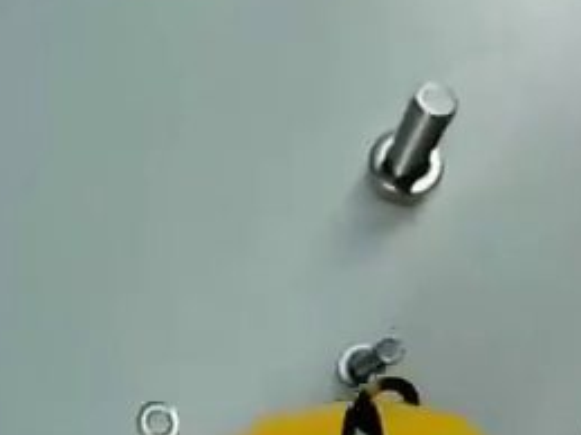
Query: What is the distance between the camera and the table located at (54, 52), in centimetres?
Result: ~26.9 cm
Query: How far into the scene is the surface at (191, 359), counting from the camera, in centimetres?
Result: ~20.1 cm
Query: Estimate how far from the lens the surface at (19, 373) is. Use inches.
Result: ~7.6 in
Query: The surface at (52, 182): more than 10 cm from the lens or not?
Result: Yep
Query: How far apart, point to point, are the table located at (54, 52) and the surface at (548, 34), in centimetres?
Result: ~34.7 cm
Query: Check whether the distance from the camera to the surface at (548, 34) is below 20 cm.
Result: Nope
